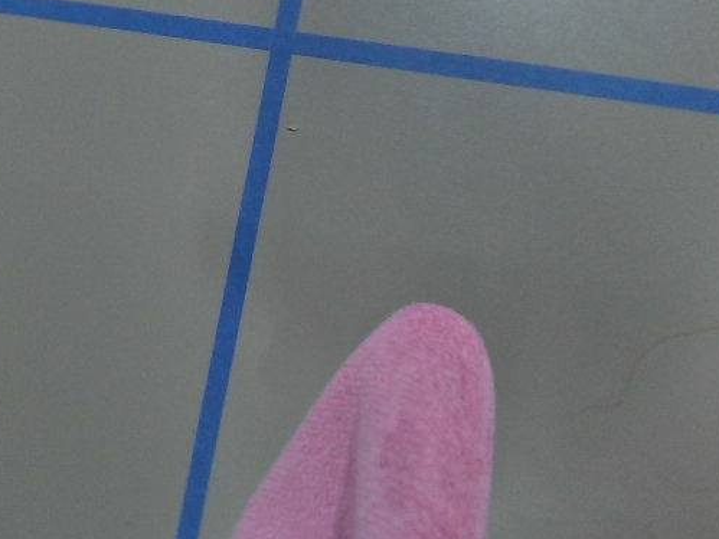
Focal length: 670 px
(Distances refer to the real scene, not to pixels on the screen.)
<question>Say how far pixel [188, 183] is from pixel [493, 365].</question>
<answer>~0.158 m</answer>
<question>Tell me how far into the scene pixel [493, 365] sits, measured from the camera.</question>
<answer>~0.291 m</answer>
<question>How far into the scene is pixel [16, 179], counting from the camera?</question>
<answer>~0.305 m</answer>
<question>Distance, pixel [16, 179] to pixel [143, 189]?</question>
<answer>~0.062 m</answer>
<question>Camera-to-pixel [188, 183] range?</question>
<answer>~0.300 m</answer>
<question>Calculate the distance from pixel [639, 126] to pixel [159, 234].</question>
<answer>~0.214 m</answer>
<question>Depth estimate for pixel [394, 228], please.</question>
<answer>~0.294 m</answer>
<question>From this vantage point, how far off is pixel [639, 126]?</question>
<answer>~0.288 m</answer>
